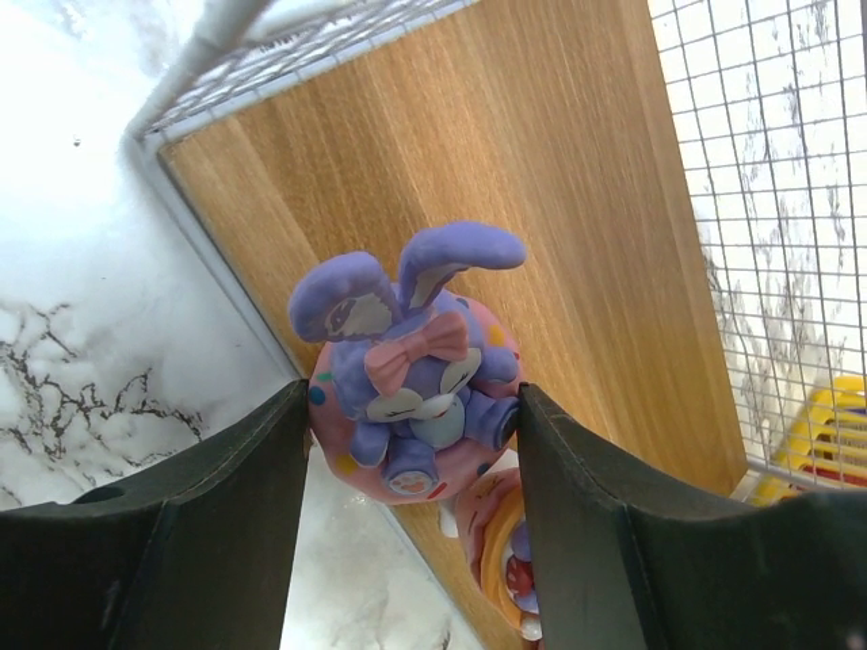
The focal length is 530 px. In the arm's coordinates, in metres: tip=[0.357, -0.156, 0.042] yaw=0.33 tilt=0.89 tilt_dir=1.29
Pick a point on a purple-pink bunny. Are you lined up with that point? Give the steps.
Purple-pink bunny: pixel (411, 352)
Going straight down, the gripper lands at: (414, 398)
Offset right in the picture ~ -0.017 m
Offset up in the picture ~ 0.019 m
Picture right, in the arm's axes = (cos(yaw), sin(yaw)) = (cos(0.33), sin(0.33)) = (0.946, 0.324)
Picture up, in the arm's axes = (-sin(yaw), cos(yaw)) = (-0.324, 0.946)
Move = offset right * picture right + offset up * picture up = -0.017 * (0.946, 0.324) + 0.019 * (-0.324, 0.946) = (-0.022, 0.012) m
Target = tip + move = (0.357, -0.156) + (-0.022, 0.012) = (0.335, -0.144) m
Length of the move = sqrt((-0.022)**2 + 0.012**2) = 0.025 m
Lined up (within 0.02 m)? 0.025 >= 0.02, so no
